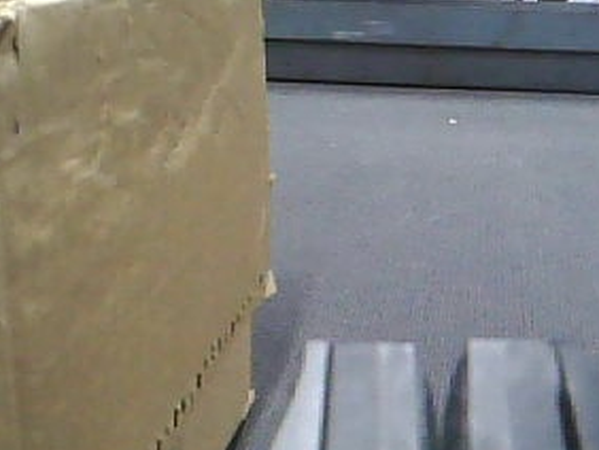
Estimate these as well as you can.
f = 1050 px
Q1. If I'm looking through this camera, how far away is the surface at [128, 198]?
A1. roughly 26 cm

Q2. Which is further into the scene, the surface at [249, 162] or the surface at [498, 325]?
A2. the surface at [498, 325]

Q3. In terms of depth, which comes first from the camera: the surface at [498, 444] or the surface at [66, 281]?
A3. the surface at [498, 444]

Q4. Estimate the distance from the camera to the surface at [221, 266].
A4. roughly 36 cm

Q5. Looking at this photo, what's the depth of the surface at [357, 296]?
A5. roughly 56 cm

